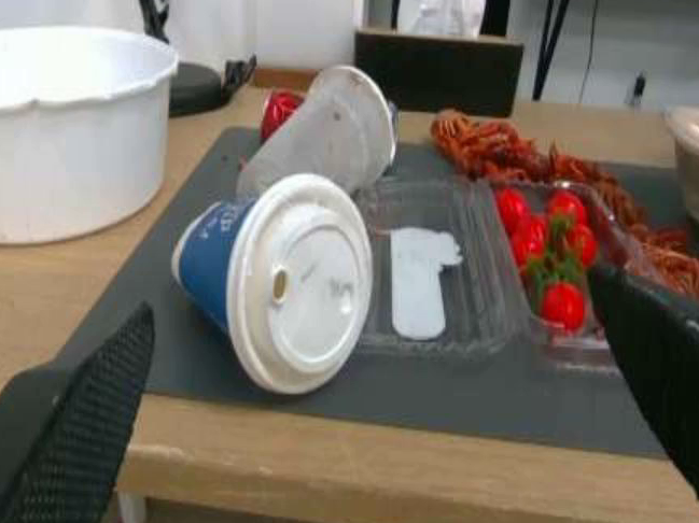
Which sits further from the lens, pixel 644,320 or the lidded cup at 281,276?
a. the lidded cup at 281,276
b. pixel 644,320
a
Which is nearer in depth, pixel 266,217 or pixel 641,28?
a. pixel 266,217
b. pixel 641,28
a
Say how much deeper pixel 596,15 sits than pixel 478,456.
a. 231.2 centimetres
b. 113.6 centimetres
a
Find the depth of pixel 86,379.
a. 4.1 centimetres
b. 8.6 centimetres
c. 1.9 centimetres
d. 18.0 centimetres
b
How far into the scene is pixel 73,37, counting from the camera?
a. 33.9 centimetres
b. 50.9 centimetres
b
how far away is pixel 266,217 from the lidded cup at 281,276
2.2 centimetres
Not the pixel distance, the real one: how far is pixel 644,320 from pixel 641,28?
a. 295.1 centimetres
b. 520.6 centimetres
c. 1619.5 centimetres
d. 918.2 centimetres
a
